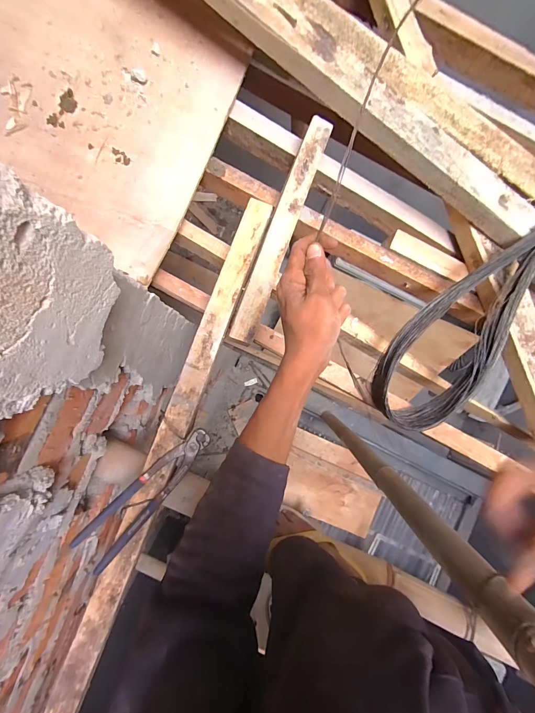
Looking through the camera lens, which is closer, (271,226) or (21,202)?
(21,202)

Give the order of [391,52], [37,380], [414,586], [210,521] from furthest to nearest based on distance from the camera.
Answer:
[414,586], [391,52], [210,521], [37,380]

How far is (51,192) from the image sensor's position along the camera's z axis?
0.464 metres

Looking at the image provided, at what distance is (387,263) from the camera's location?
52.9 cm

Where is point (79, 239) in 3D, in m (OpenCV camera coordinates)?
(-0.105, -0.065, 0.172)

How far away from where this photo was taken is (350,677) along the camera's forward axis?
0.157 meters

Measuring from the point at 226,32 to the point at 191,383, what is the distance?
576 mm

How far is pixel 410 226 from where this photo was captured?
55.4 centimetres

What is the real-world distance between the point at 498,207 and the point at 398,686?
573 mm

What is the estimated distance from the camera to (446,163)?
0.454m

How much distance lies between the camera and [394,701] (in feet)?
0.483

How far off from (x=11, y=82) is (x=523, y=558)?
827 mm

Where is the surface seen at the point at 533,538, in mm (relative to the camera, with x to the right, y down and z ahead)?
(157, 107, 182)

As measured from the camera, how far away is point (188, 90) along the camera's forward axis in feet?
1.652

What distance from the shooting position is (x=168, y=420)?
0.431m

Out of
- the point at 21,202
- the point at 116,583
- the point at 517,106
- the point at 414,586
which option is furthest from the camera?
the point at 517,106

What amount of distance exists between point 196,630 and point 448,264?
59.5 centimetres

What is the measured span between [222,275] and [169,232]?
11.6 centimetres

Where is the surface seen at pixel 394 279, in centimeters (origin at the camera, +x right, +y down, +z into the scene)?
(23.0, -14.0, 55.9)

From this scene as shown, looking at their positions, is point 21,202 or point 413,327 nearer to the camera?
point 21,202

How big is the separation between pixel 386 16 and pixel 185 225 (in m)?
0.490

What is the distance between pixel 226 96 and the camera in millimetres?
508

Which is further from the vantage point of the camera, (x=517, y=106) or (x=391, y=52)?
(x=517, y=106)
